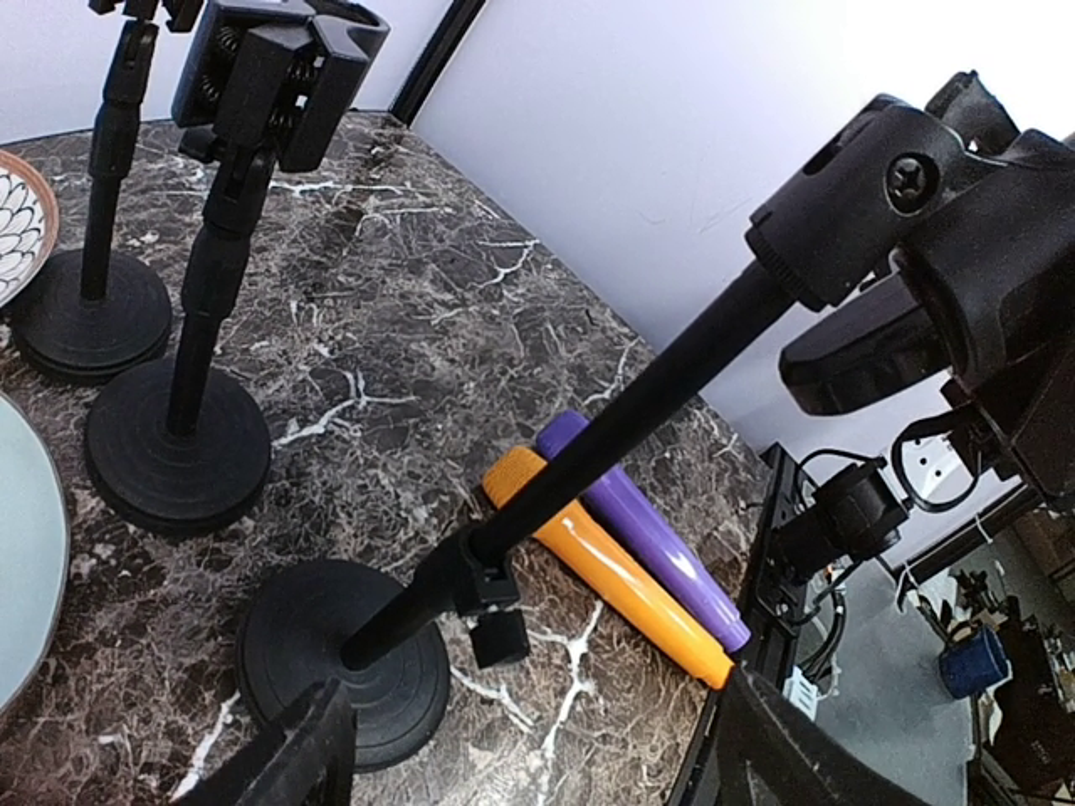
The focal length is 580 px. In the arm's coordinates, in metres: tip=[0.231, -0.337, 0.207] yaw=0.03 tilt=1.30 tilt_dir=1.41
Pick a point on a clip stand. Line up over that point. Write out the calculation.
Clip stand: pixel (91, 318)
Going straight down, the gripper lands at: (298, 796)
Error right in the image ≈ -0.194 m
Error up in the image ≈ 0.205 m
Image right, in the arm's axes = (cos(yaw), sin(yaw)) = (cos(0.03), sin(0.03)) = (1.000, 0.030)
Image up, in the arm's axes = (-sin(yaw), cos(yaw)) = (-0.030, 1.000)
Move = error right × image right + error up × image up = -0.194 × (1.000, 0.030) + 0.205 × (-0.030, 1.000) = (-0.200, 0.199) m
New position = tip + move = (0.231, -0.337) + (-0.200, 0.199) = (0.031, -0.138) m
Length of the move = √((-0.200)² + 0.199²) = 0.282 m
Lined up before the move (within 0.02 m)? 0.282 ≥ 0.02, so no
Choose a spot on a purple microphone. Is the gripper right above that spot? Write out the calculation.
Purple microphone: pixel (613, 499)
Going straight down, the gripper lands at: (298, 796)
Error right in the image ≈ 0.177 m
Error up in the image ≈ 0.226 m
Image right, in the arm's axes = (cos(yaw), sin(yaw)) = (cos(0.03), sin(0.03)) = (1.000, 0.030)
Image up, in the arm's axes = (-sin(yaw), cos(yaw)) = (-0.030, 1.000)
Move = error right × image right + error up × image up = 0.177 × (1.000, 0.030) + 0.226 × (-0.030, 1.000) = (0.170, 0.231) m
New position = tip + move = (0.231, -0.337) + (0.170, 0.231) = (0.401, -0.106) m
Length of the move = √(0.170² + 0.231²) = 0.287 m
Lined up (within 0.02 m)? 0.287 ≥ 0.02, so no
